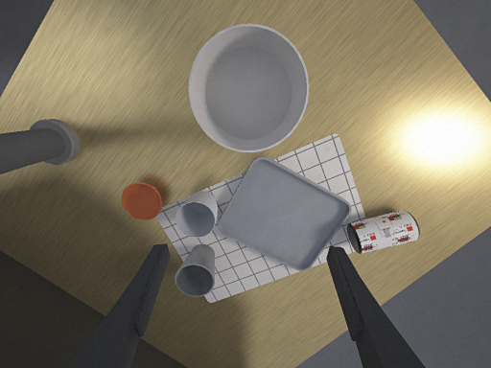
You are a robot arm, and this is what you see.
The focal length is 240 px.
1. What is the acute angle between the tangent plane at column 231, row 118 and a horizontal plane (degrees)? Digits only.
0
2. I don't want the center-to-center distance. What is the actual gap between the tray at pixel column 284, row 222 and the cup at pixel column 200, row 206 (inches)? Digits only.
0.7
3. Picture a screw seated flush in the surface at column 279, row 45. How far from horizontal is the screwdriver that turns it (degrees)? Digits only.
2
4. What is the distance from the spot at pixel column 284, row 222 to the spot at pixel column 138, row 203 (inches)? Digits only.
12.8
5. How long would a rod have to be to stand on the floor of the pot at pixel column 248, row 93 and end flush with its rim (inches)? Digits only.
4.2
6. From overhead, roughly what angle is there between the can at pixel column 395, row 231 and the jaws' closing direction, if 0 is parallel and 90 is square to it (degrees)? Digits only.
17
